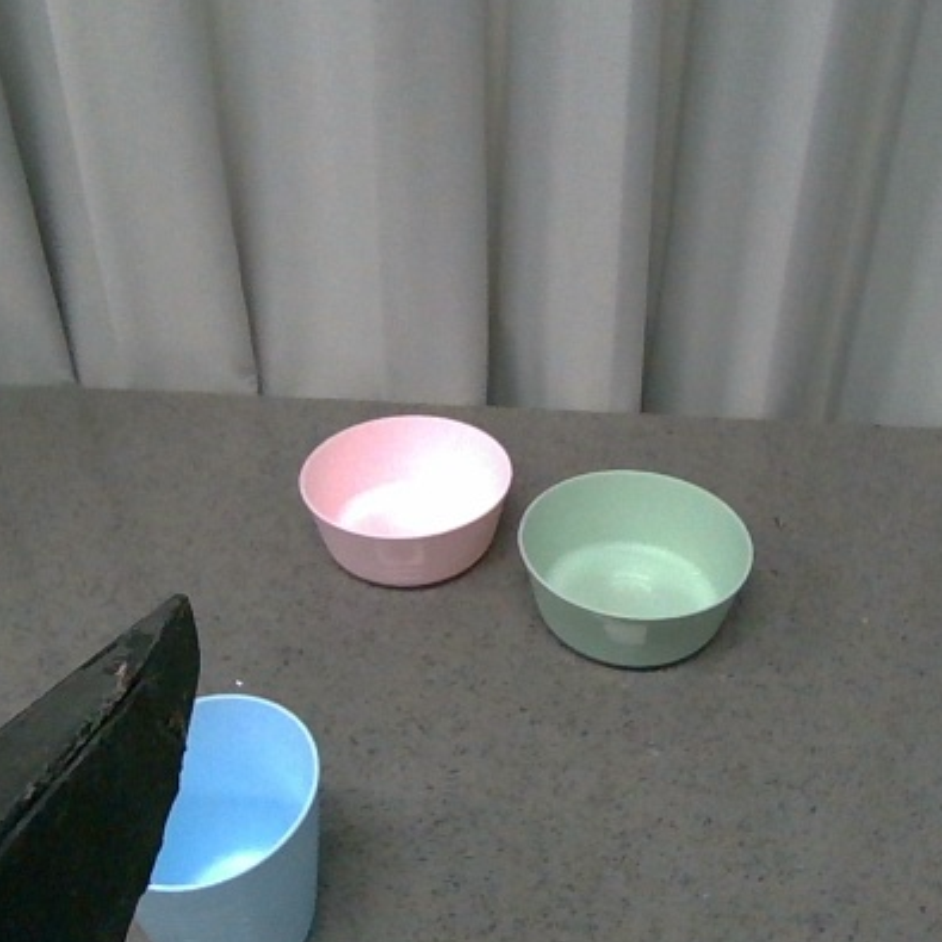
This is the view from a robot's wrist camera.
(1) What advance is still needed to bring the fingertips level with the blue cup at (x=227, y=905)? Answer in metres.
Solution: 0.103 metres
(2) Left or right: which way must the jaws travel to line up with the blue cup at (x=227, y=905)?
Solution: Left
